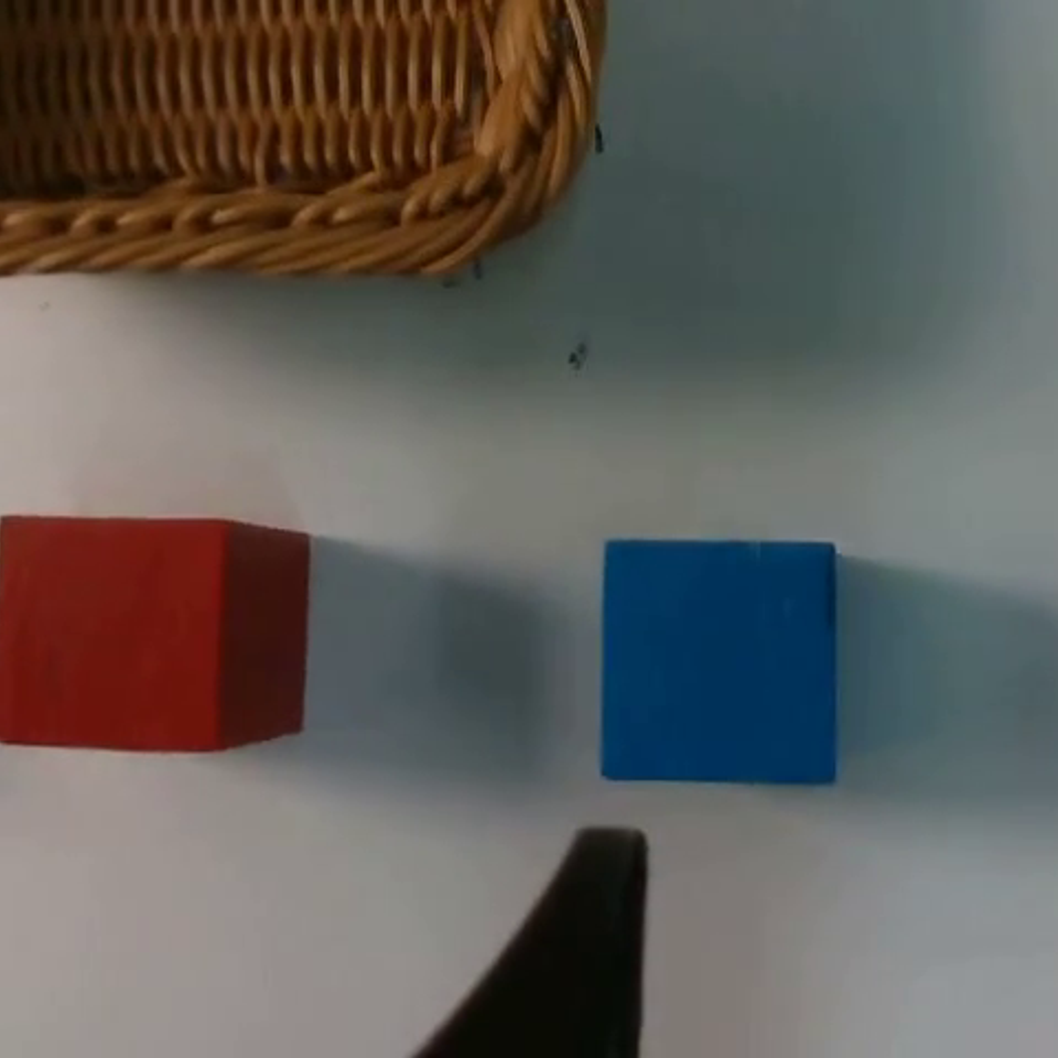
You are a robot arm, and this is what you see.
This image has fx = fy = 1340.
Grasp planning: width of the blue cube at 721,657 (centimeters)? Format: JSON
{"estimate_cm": 4.9}
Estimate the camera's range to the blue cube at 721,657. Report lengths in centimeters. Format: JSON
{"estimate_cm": 27.8}
